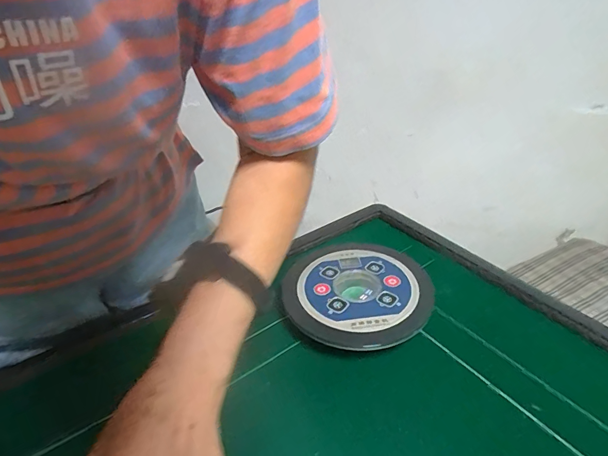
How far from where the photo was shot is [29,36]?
0.211 m

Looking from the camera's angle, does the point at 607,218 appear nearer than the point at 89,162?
No

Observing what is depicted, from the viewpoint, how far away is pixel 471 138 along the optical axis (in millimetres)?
893

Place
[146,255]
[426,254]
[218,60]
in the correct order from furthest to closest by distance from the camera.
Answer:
[426,254], [146,255], [218,60]

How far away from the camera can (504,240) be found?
3.269 ft

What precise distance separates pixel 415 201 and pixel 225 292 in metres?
0.779

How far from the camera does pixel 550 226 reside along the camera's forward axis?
954mm

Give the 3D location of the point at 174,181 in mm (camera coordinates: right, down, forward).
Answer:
(-164, -59, 510)

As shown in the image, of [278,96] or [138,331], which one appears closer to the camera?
[278,96]

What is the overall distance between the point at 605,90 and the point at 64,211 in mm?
992

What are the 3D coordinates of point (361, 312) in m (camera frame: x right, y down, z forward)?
(0.070, 0.102, 0.471)

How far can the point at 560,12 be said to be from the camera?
2.161ft

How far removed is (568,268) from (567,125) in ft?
1.026

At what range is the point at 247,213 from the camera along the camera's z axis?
0.346 m

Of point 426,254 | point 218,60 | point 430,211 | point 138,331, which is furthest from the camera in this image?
point 430,211

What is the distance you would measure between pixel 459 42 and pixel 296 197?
0.649 metres

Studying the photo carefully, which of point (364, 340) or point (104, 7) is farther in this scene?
point (364, 340)

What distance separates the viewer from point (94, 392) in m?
0.454

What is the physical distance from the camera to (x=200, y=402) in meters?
0.284

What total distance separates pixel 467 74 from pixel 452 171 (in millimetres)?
227

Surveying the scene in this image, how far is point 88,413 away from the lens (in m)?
0.438

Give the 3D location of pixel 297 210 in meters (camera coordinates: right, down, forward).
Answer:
(-0.005, -0.016, 0.372)

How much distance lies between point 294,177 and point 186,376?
0.612 feet
